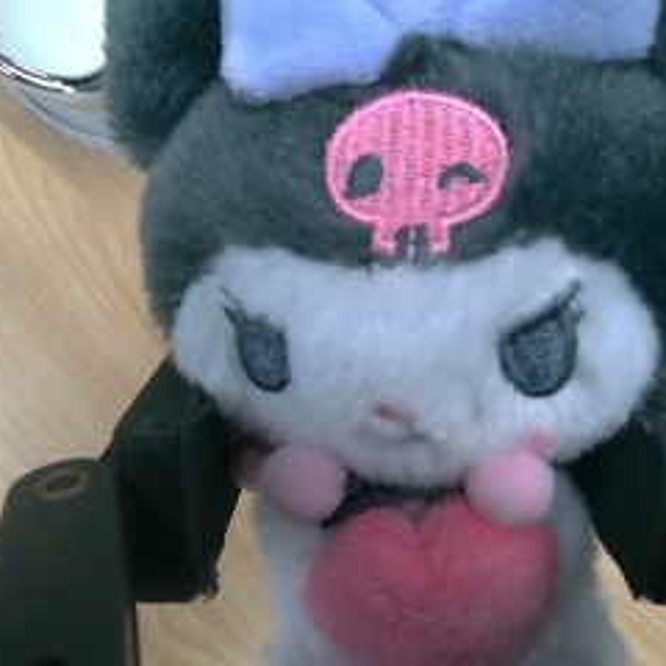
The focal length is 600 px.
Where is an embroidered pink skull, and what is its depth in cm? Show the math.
Location: (417, 167)
Edge pixels: (361, 221), (473, 103)
Span in pixels = sqrt((473 - 361)^2 + (221 - 103)^2) = 163 px
Actual span: about 1.6 cm
Distance from the camera = focal length * actual span / span in pixels = 600 * 1.6 / 163 = 5.9 cm
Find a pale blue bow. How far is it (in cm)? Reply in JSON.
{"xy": [334, 37], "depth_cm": 6.0}
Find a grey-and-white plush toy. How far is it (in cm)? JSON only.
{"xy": [412, 345], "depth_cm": 6.7}
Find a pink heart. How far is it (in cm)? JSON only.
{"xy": [431, 584], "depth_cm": 7.0}
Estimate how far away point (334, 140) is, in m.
0.062
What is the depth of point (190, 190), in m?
0.068
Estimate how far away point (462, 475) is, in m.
0.075
